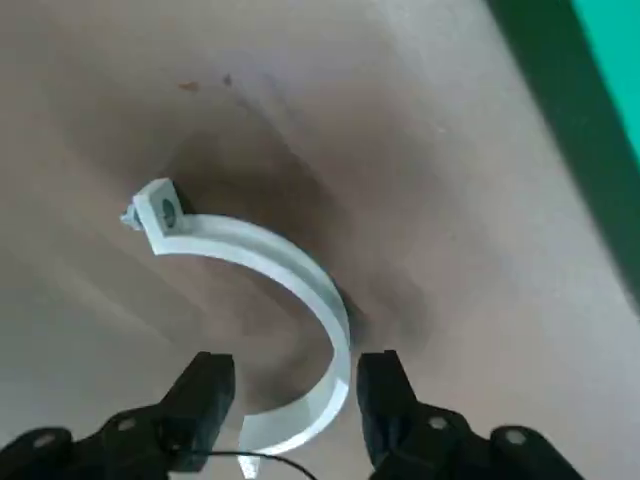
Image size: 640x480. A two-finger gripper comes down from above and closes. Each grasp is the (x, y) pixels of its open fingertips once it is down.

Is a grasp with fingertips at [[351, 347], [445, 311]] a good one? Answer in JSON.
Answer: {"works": false, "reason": "finger_hits_object"}

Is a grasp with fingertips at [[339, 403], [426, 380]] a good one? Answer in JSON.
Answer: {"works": false, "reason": "misses"}

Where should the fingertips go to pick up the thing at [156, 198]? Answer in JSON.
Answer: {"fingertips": [[301, 321], [373, 314]]}

